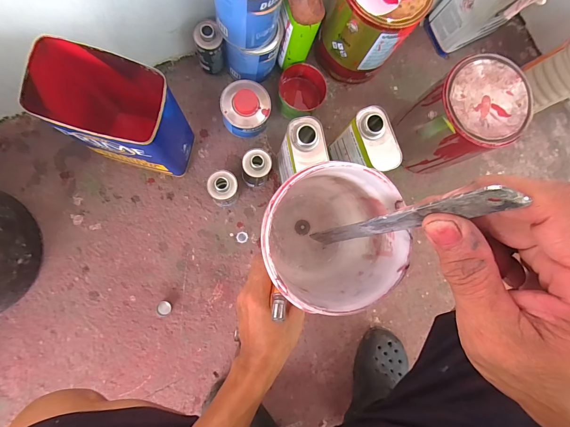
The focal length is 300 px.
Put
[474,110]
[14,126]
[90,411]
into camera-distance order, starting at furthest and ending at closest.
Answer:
[14,126]
[474,110]
[90,411]

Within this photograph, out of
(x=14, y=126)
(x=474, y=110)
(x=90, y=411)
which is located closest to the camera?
(x=90, y=411)

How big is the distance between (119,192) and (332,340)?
1.795ft

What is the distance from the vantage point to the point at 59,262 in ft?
1.950

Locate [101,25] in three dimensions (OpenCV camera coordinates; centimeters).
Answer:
(-30.4, -31.1, 50.2)

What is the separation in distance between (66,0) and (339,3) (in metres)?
0.435

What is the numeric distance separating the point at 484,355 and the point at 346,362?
57.4 cm

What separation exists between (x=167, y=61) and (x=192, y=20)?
10.4cm

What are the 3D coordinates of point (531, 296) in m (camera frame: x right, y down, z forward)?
(0.114, 0.039, 0.140)

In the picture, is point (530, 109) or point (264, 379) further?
point (530, 109)

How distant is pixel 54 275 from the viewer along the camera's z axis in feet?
1.935

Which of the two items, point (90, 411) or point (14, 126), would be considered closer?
point (90, 411)

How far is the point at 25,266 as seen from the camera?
54.7cm

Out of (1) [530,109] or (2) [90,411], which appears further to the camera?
(1) [530,109]

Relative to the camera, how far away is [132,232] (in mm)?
619

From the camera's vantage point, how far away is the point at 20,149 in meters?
0.598

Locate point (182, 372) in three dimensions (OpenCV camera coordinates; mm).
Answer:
(-205, 318, 608)

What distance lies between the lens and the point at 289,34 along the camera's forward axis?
1.845ft

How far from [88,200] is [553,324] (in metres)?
0.709

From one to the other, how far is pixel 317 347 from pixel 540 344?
56.5cm

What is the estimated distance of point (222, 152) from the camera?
0.655 metres

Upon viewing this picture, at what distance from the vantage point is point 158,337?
60.6 cm

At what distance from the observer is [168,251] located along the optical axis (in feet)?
2.050
